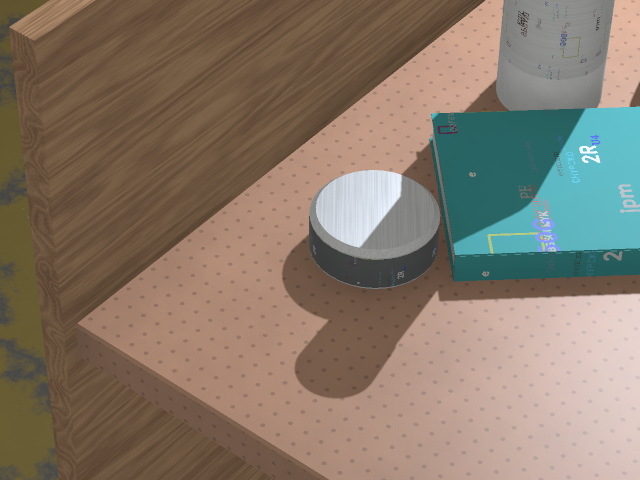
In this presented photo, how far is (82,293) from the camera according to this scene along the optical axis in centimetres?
129.1

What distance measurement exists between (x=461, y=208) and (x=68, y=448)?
1.008 ft

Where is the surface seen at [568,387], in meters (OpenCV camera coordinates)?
(0.153, 0.091, 1.267)

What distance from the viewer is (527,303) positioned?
1321 mm

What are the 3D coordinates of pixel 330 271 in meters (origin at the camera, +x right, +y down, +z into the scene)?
(0.007, 0.020, 1.327)

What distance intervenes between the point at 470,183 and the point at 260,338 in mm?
186

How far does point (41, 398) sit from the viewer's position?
2.277 meters

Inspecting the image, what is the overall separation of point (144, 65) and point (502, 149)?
285 millimetres

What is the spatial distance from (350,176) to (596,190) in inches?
6.47

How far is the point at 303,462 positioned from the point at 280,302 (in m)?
0.136

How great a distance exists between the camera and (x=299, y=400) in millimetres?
1256

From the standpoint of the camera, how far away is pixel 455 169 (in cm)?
138.1

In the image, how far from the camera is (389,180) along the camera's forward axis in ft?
4.441

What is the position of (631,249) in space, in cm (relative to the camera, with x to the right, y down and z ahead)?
(20.1, 0.6, 132.7)

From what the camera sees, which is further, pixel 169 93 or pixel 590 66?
pixel 590 66

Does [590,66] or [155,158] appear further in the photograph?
[590,66]

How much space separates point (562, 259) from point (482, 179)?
0.280ft

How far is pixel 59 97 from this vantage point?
1.180m

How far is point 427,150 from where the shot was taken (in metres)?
1.431

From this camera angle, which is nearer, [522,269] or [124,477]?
[522,269]

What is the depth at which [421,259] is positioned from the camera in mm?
1322
